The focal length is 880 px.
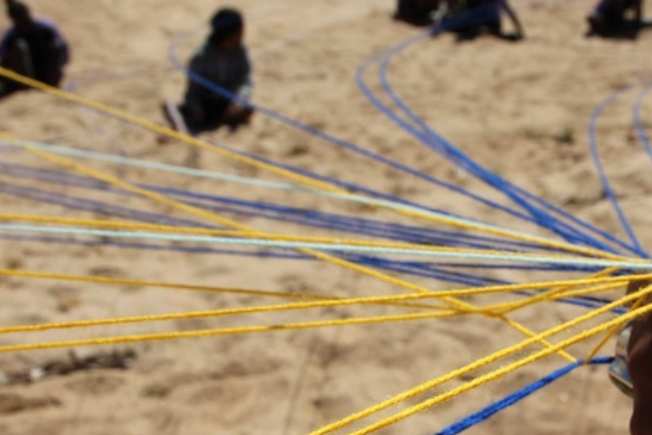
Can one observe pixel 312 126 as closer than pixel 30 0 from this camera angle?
Yes

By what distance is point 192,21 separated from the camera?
27.2 ft

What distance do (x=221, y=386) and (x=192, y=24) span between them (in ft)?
18.8

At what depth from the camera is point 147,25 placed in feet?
26.6

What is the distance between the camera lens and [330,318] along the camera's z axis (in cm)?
336

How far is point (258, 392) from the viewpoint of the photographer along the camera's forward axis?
301 cm

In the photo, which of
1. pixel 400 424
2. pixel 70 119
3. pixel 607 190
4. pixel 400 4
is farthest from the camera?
pixel 400 4

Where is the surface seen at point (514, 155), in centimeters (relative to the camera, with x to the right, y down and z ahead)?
(107, -35, 497)

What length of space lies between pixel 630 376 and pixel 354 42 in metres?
6.31

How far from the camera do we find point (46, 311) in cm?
357

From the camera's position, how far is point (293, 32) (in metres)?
7.72

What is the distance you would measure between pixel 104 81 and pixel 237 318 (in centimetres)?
360

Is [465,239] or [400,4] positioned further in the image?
[400,4]

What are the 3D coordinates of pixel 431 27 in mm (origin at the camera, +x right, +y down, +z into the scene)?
(940, -1686, 7802)

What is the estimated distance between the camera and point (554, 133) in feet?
16.9

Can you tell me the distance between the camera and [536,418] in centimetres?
274

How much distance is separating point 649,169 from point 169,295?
248cm

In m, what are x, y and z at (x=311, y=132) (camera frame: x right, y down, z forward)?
(-0.08, -0.49, 5.09)

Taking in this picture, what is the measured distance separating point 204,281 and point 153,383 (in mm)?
742

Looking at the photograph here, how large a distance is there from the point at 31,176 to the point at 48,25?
2025 millimetres

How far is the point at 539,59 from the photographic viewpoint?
6.74m

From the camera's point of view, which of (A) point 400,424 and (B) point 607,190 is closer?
(A) point 400,424

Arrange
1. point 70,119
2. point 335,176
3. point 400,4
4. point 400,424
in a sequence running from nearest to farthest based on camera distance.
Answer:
point 400,424 < point 335,176 < point 70,119 < point 400,4
